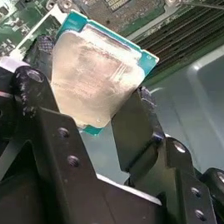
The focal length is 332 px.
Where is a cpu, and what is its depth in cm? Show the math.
Location: (98, 66)
Edges: (51, 53), (127, 97)
Apparent size = √((127 − 51)² + (97 − 53)²) = 88 px
Real size ≈ 4.0 cm
Distance from the camera = focal length × real size ÷ apparent size = 332 × 4.0 ÷ 88 = 15.1 cm
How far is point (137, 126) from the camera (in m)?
0.137
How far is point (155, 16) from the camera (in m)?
0.278
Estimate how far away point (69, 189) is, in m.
0.070
